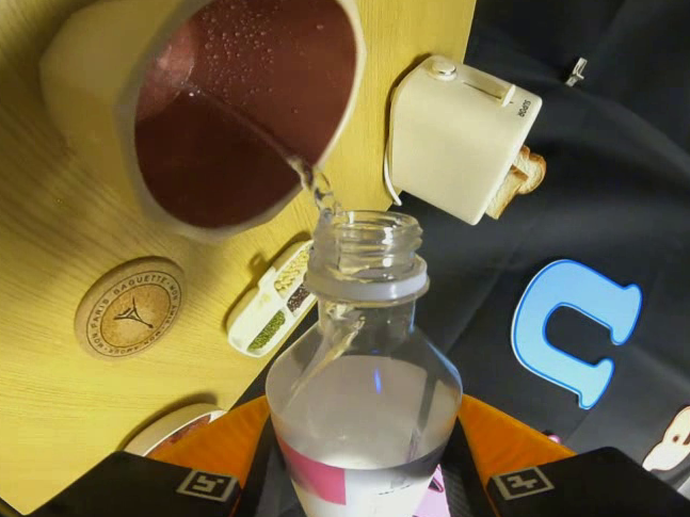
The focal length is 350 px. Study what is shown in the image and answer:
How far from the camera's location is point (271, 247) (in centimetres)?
32.9

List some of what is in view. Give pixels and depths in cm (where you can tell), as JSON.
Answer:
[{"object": "round cork coaster", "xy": [131, 310], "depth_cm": 19.5}, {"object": "cup", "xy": [210, 100]}, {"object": "white toaster", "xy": [461, 134], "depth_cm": 33.3}, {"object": "bottle", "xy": [366, 371], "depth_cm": 9.4}]

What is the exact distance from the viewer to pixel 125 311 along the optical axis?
191mm

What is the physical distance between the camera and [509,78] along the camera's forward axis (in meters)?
0.794

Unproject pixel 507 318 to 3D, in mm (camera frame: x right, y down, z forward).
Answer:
(304, 133, 603)

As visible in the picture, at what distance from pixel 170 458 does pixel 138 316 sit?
0.152 meters

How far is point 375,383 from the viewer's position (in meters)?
0.092

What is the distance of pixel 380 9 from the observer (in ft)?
0.737

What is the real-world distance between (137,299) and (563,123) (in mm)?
989

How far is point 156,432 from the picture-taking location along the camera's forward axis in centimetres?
26.5

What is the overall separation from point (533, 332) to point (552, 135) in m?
0.566

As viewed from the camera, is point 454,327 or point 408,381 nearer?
point 408,381

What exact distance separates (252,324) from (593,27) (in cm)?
111.7

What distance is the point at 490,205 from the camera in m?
0.415

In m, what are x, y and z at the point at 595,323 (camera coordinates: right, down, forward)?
(0.515, 0.162, 0.579)

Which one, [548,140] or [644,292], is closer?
[644,292]

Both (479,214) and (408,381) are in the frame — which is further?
(479,214)

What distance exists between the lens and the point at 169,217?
73 mm
